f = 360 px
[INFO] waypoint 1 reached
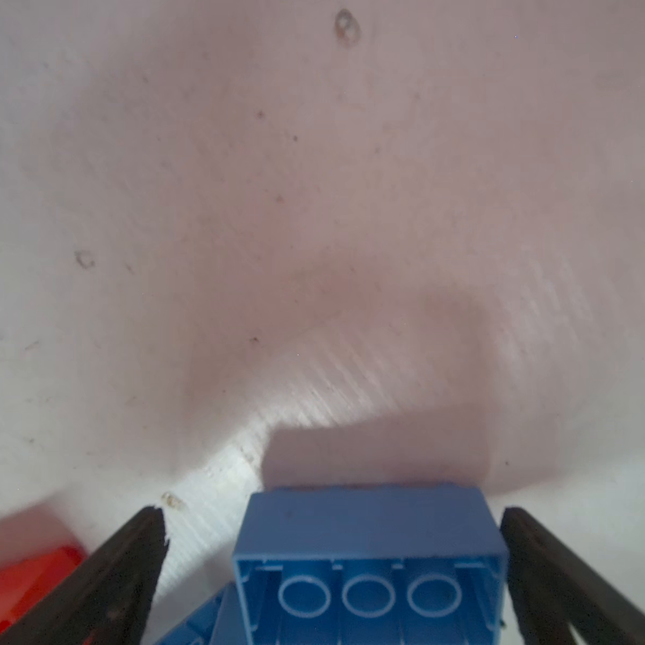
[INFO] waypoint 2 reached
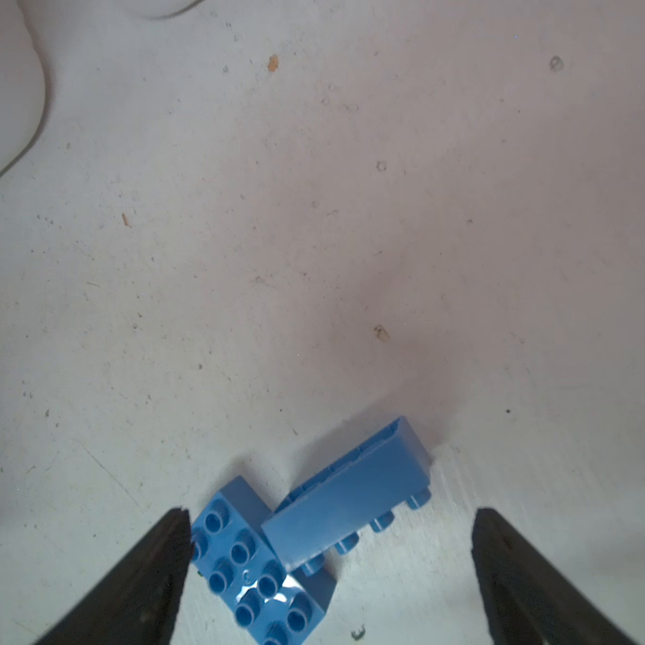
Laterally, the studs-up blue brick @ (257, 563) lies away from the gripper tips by 28 millimeters left.
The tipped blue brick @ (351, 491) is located 37 millimeters from the end effector's fingertips.
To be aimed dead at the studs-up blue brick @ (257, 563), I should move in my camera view down.
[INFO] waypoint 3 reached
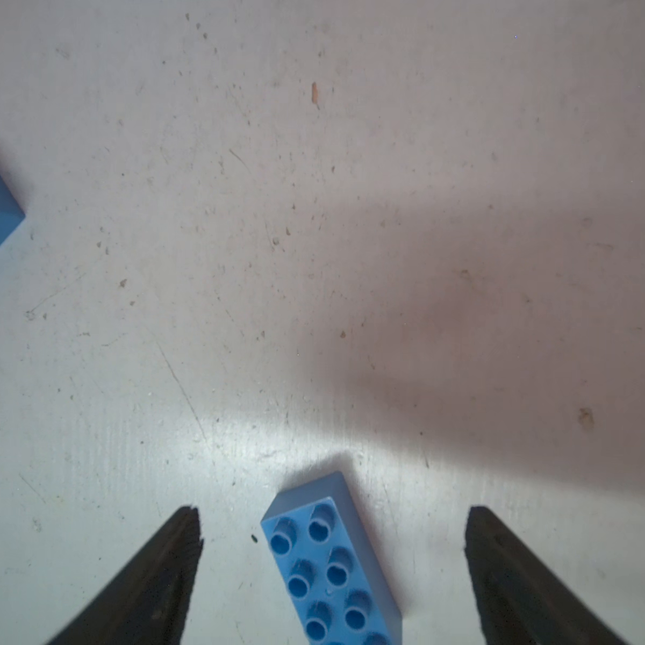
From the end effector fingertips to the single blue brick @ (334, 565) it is 48 millimeters.
